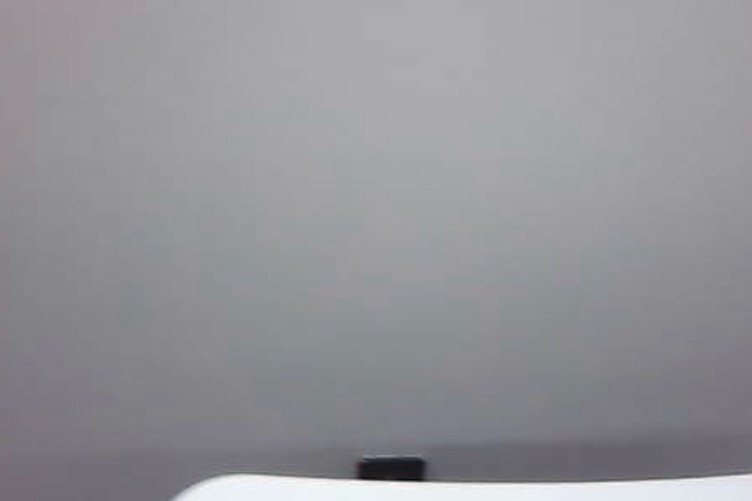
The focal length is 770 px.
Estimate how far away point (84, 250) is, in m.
0.794
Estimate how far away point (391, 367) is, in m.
0.911
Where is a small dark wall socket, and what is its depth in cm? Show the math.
Location: (384, 466)
Edge pixels: (357, 467), (425, 467)
Span in the image = 425 - 357 = 68 px
Physical span ~ 8.7 cm
Distance = focal length * physical span / span in the image = 770 * 8.7 / 68 = 98.5 cm
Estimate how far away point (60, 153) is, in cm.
74.7
